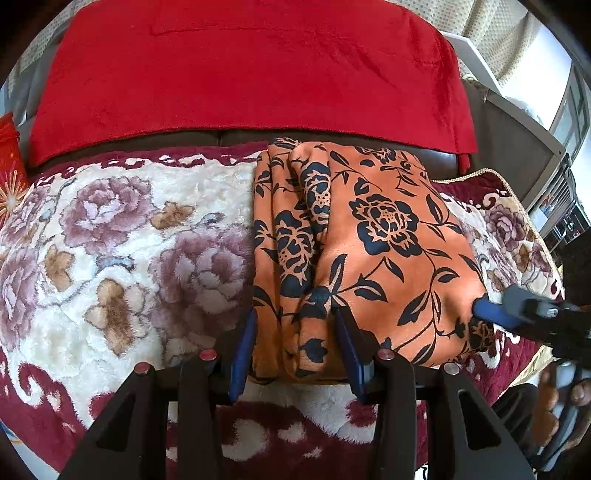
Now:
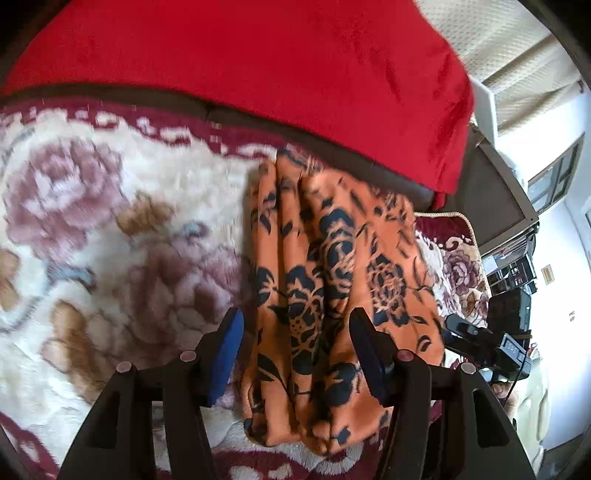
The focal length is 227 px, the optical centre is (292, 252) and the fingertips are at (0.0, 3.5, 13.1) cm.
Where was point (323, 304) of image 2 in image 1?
[312, 241]
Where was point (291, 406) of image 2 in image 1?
[279, 331]
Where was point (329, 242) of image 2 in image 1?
[307, 188]
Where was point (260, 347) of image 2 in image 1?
[255, 280]
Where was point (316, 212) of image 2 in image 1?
[298, 172]
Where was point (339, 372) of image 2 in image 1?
[312, 294]
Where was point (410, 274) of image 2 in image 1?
[421, 210]
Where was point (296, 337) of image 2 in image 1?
[282, 265]
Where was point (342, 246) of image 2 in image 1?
[317, 187]
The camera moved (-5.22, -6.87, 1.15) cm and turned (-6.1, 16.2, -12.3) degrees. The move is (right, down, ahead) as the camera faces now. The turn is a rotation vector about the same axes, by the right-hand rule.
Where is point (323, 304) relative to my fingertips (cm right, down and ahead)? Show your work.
Same point in image 1: (312, 241)
Lens distortion: small
Without the rotation = (312, 241) rotated by (6.1, -16.2, 12.3) degrees = (252, 214)
Parallax in y = 214 - 304 = -90 px
Pixels from centre = 214 - 252 = -38 px
Depth = (focal length * move down - pixels from centre * move ahead) / parallax = (227 * (-6.87) - (-38) * 1.15) / (-90) = (-1559.49 - (-43.7)) / (-90) = -1515.79 / (-90) = 16.8 cm
Right of the camera = (x - centre x) * depth / focal length = (323 - 292) * 16.8 / 227 = 2.3 cm
Down from the camera = (y - centre y) * depth / focal length = (304 - 252) * 16.8 / 227 = 3.8 cm
From the fingertips = (right, down, depth) - fingertips = (2.3, 3.8, 16.8) - (0.0, 3.5, 13.1) = (2.3, 0.3, 3.7) cm
Would the fingertips close on that exact spot? no
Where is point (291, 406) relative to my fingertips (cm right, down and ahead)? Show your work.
Same point in image 1: (279, 331)
Lens distortion: too large to triangulate
Estimated depth ~ 11.9 cm
Right of the camera ~ 0.0 cm
Down from the camera ~ 9.7 cm
From the fingertips = (right, down, depth) - fingertips = (0.0, 9.7, 11.9) - (0.0, 3.5, 13.1) = (0.0, 6.2, -1.2) cm
Would the fingertips close on that exact spot? no
